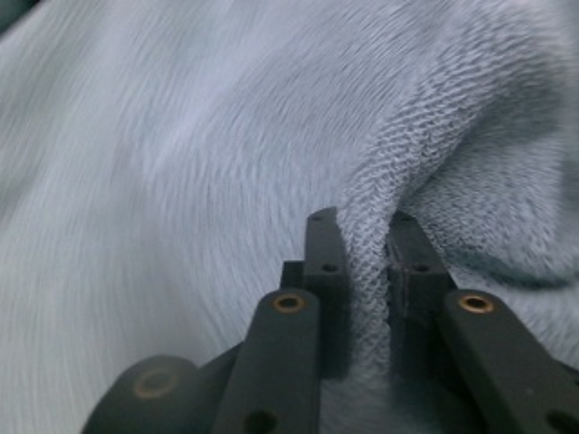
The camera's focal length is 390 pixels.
**Question:** Estimate the distance between the camera and the surface at (149,326). (Unit: cm)
**Answer:** ~16.3 cm

**Question:** please estimate depth for the surface at (480,288)
(Unit: cm)
**Answer:** ~10.8 cm

**Question:** Is it the surface at (275,98) or the surface at (455,310) that's farther from the camera?
**Answer:** the surface at (275,98)

**Question:** Tell me how far into the scene the surface at (207,235) sits, measured from the camera. (Unit: cm)
**Answer:** ~16.4 cm

**Question:** how far away is the surface at (442,405) from the camera in this shot
(Unit: cm)
**Answer:** ~7.7 cm

**Question:** Work out how far the surface at (556,66) is from the camera's viewpoint. (Unit: cm)
**Answer:** ~11.2 cm

**Question:** In three-dimensional space, how far apart are the surface at (207,235) and the surface at (455,310), in cm?
**Answer:** ~11.1 cm

**Question:** Not the pixel distance, the real one: how far is the surface at (442,405) from the surface at (480,288), in cm?
**Answer:** ~4.2 cm

